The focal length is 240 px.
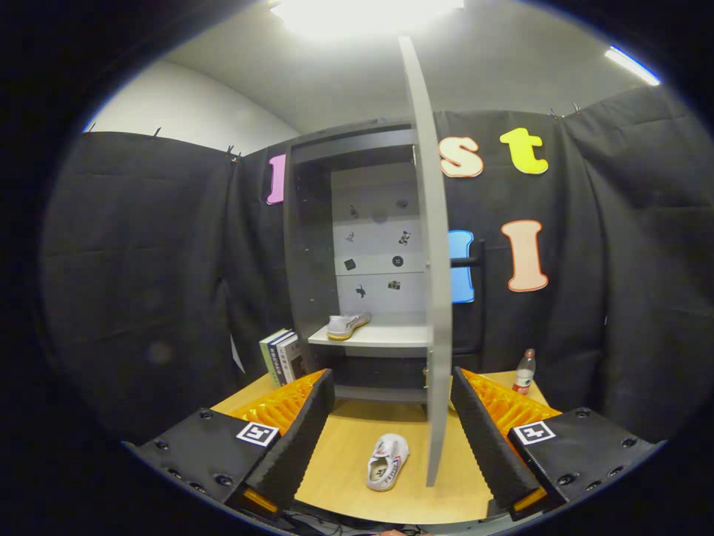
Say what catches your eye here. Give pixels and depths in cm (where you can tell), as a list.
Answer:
- bottle (524,371): 50.4 cm
- bench (354,462)
- cabinet (361,246): 84.3 cm

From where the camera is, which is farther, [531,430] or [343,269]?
[343,269]

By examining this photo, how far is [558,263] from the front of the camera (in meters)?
0.65

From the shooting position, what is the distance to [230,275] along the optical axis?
1.07 meters

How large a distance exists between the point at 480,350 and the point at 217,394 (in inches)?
48.89

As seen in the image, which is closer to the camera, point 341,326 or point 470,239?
point 341,326

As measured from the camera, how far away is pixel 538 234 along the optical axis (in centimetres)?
68.2

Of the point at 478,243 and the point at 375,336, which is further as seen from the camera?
the point at 478,243

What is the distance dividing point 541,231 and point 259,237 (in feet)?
3.78

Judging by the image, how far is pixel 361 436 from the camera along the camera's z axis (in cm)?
51.9

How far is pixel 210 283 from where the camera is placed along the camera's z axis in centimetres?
102.3

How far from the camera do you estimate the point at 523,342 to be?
0.72 metres

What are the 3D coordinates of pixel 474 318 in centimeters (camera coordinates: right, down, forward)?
(42.0, 20.8, 78.7)

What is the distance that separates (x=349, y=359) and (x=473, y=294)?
0.53 m

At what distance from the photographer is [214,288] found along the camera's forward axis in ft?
3.42

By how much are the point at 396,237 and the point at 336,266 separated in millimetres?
245

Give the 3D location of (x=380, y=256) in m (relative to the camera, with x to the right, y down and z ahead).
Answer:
(0.079, -0.045, 0.826)

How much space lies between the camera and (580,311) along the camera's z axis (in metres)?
0.61
